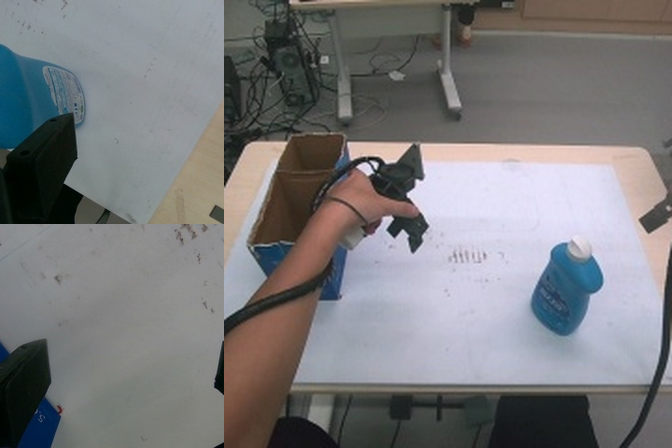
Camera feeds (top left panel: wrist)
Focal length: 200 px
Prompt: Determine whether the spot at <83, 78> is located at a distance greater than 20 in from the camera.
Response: no

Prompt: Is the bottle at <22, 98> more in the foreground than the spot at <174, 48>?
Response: yes

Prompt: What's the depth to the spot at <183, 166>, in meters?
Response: 0.313 m

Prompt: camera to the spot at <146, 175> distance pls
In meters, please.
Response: 0.306 m

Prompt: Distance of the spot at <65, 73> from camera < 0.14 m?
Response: no

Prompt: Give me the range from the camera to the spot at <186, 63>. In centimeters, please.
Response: 29.1 cm

